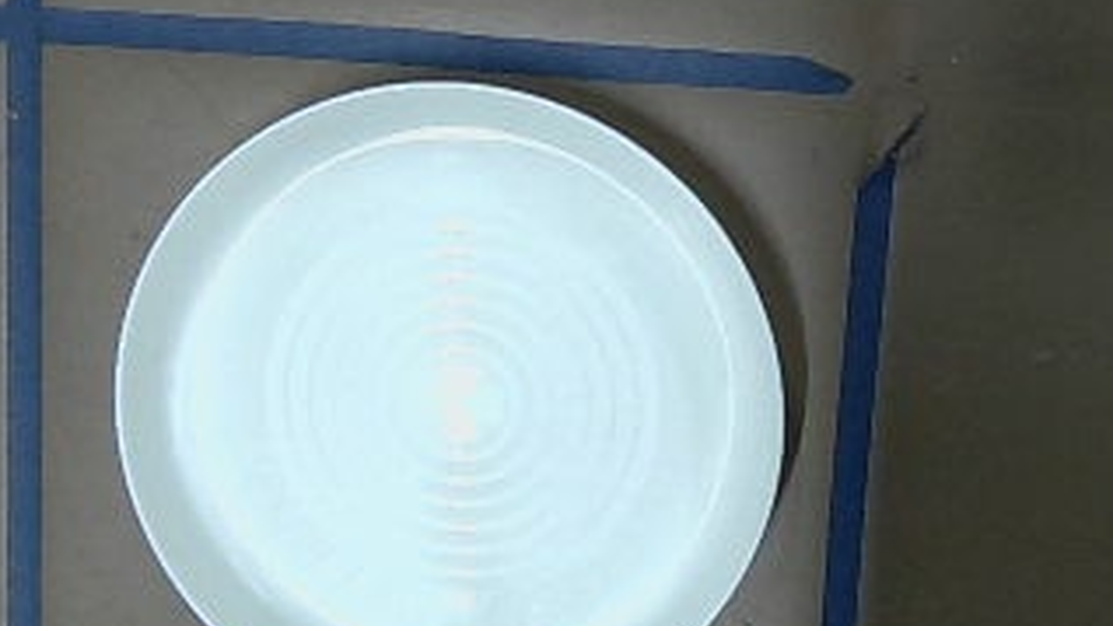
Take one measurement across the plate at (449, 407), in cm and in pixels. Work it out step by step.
Physical size ≈ 18.3 cm
Edge pixels: (117, 342), (780, 471)
Size in the image = √((780 - 117)² + (471 - 342)²) = 675 px
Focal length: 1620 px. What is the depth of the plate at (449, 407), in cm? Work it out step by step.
Distance = focal length · physical size / size in the image = 1620 · 18.3 / 675 = 43.9 cm
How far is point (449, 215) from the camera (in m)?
0.439
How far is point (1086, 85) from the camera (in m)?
0.433
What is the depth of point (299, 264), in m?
0.442
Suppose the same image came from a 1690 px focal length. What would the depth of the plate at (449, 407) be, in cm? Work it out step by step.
Distance = focal length · physical size / size in the image = 1690 · 18.3 / 675 = 45.8 cm
